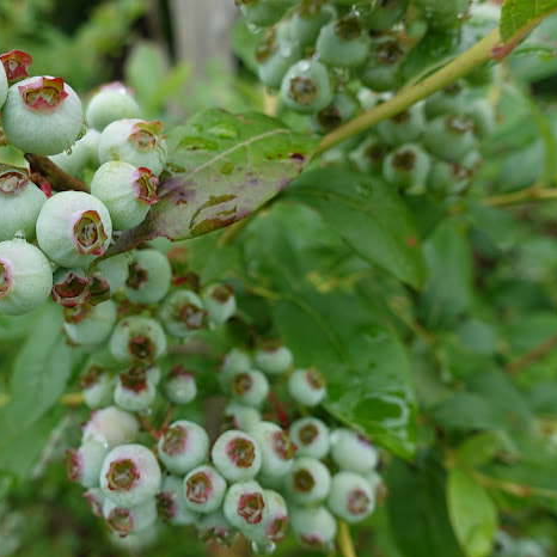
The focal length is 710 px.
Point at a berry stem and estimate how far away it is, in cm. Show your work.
Pixel: (417, 92)
Endpoints: (314, 152), (499, 42)
Span in the image = sqrt((499 - 314)^2 + (152 - 42)^2) = 215 px
Physical span: about 3.4 cm
Distance from the camera = focal length * physical span / span in the image = 710 * 3.4 / 215 = 11.2 cm
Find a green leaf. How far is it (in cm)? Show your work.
Pixel: (220, 175)
Endpoints: (108, 251), (289, 129)
Span in the image = sqrt((289 - 108)^2 + (251 - 129)^2) = 218 px
Physical span: about 3.1 cm
Distance from the camera = focal length * physical span / span in the image = 710 * 3.1 / 218 = 10.1 cm
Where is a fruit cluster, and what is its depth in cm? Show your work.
Pixel: (182, 448)
Endpoints: (67, 319), (359, 520)
Span in the image = sqrt((359 - 67)^2 + (520 - 319)^2) = 354 px
Physical span: about 5.8 cm
Distance from the camera = focal length * physical span / span in the image = 710 * 5.8 / 354 = 11.6 cm
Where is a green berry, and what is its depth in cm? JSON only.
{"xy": [13, 277], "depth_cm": 8.4}
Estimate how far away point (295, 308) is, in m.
0.146
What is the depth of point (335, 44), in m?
0.116
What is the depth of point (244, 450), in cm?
11.1
